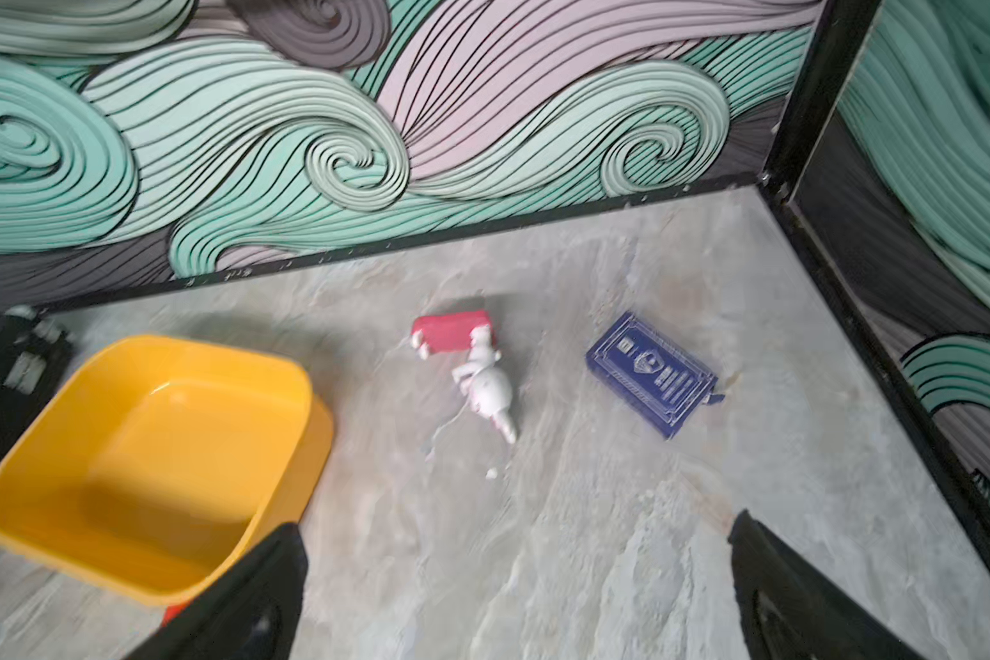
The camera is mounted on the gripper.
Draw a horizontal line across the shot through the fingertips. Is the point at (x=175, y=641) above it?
No.
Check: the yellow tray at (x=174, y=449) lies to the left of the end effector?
Yes.
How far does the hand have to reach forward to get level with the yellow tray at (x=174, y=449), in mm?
~233 millimeters.
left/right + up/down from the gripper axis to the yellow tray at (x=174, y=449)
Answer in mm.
311 millimeters to the left, then 206 millimeters down.
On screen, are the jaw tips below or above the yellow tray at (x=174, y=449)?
Below.
